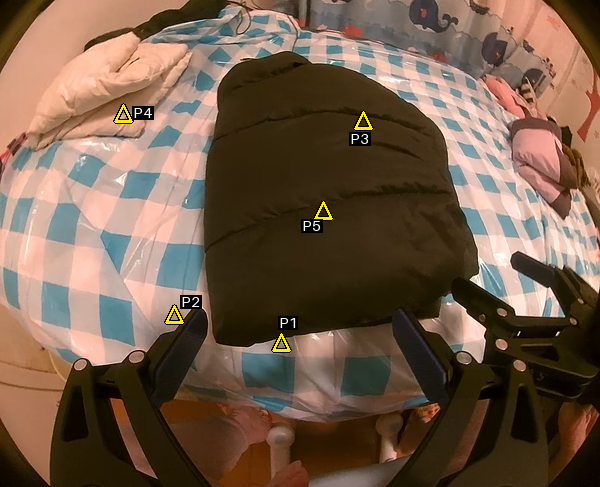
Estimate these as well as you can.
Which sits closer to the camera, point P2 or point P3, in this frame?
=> point P3
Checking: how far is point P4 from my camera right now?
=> 0.269 m
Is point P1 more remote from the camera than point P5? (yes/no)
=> yes
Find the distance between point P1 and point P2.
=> 0.122 m
